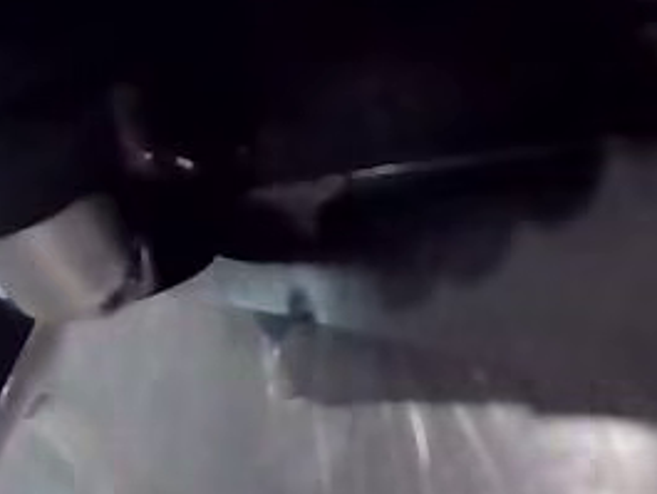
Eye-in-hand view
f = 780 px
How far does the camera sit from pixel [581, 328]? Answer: 7.7 centimeters.
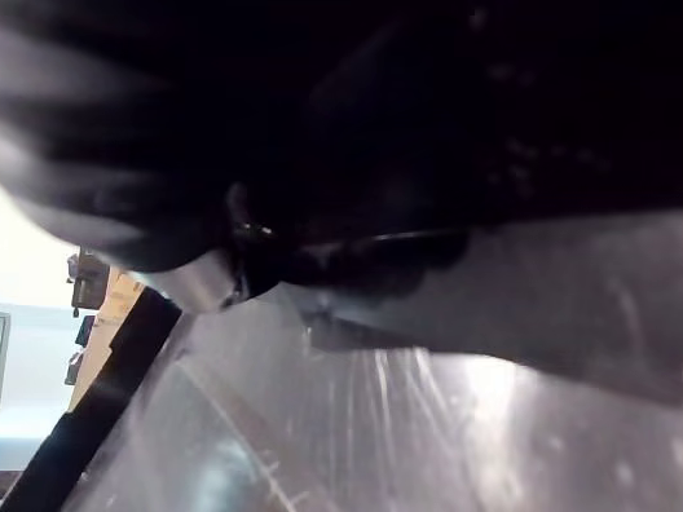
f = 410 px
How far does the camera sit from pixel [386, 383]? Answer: 8.5 centimeters.
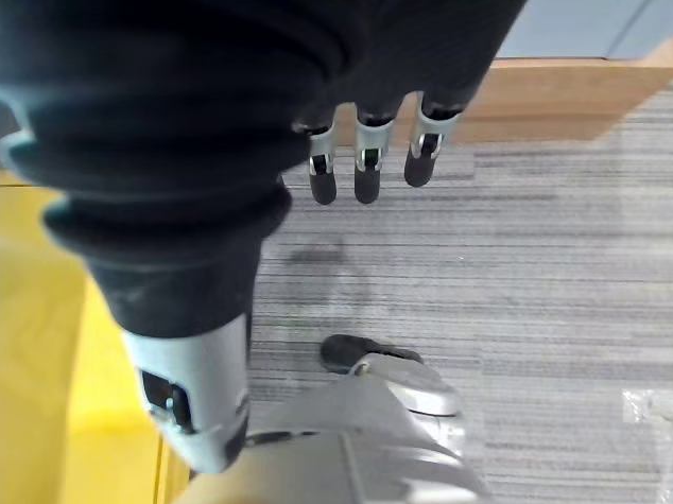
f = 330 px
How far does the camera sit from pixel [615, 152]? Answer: 64.7 centimeters.
